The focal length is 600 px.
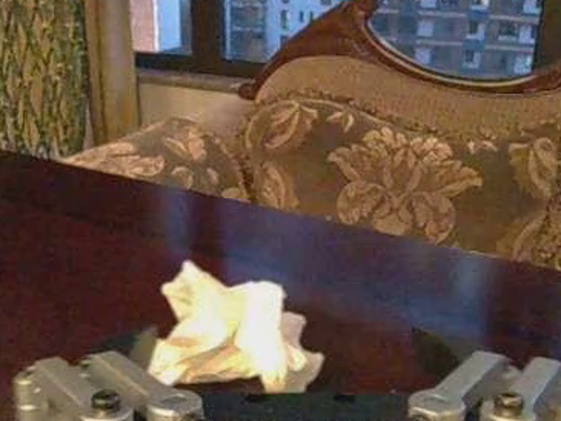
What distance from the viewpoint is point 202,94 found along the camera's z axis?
257.3cm

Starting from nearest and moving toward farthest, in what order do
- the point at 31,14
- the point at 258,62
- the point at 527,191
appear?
the point at 527,191 < the point at 31,14 < the point at 258,62

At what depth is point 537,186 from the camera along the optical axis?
1.20m

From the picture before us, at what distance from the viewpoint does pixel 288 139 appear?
1327 millimetres

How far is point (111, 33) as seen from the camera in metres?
2.37

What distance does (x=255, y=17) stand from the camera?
2396mm

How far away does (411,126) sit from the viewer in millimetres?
1315

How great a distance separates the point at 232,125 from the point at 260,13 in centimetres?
109.2

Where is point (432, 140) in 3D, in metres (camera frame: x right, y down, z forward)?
(0.321, -0.148, 1.281)

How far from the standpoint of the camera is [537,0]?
197.0cm

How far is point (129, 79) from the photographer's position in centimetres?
250.4

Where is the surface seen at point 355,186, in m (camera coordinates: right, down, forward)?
(0.159, -0.051, 1.281)

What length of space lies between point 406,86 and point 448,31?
2.719 ft

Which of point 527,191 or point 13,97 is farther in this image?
point 13,97

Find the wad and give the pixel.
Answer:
(226, 334)

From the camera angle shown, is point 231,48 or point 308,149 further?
point 231,48

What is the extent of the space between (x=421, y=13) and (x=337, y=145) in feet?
3.50

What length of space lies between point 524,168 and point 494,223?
0.13m
